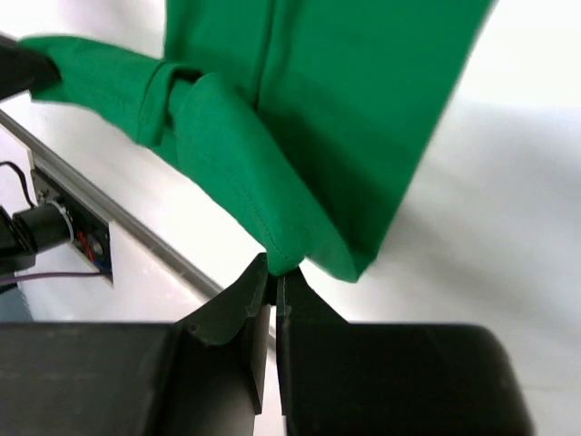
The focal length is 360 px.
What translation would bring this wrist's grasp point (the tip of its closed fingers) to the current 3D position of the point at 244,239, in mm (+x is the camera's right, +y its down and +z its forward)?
(-35, -3, 166)

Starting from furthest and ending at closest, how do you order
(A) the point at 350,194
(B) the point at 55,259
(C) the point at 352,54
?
(B) the point at 55,259 > (A) the point at 350,194 > (C) the point at 352,54

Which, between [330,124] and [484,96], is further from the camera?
[330,124]

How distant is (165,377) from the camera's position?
35 mm

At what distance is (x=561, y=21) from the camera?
0.482ft

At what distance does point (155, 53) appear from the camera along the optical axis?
11.65 inches

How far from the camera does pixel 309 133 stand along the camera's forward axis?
0.773 feet

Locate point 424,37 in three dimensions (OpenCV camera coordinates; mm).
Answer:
(67, -93, 176)

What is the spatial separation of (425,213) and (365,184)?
4.0cm

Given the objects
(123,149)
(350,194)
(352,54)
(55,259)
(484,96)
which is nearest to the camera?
(484,96)

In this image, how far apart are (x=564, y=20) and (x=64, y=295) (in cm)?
82.3

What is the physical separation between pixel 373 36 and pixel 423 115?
0.050m

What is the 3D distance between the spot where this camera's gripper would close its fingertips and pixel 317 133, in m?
0.114

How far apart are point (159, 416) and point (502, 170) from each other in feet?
0.637

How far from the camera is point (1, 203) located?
0.707 meters

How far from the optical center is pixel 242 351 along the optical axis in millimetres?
67

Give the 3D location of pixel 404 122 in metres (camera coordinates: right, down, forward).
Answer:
(0.064, -0.057, 0.198)

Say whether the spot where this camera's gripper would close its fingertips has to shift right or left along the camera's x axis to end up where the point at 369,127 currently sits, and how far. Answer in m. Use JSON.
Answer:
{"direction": "right", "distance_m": 0.053}

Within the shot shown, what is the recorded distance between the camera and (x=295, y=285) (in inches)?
4.11

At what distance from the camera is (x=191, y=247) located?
37.2cm

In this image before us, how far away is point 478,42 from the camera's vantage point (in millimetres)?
166

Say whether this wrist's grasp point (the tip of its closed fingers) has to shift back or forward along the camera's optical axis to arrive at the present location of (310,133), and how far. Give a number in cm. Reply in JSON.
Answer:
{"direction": "forward", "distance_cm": 8.5}

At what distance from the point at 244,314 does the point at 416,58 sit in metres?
0.163

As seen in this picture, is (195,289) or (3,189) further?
(3,189)

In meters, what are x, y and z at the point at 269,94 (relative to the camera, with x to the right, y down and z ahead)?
(-0.015, -0.088, 0.243)

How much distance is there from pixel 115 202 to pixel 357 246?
1.077ft
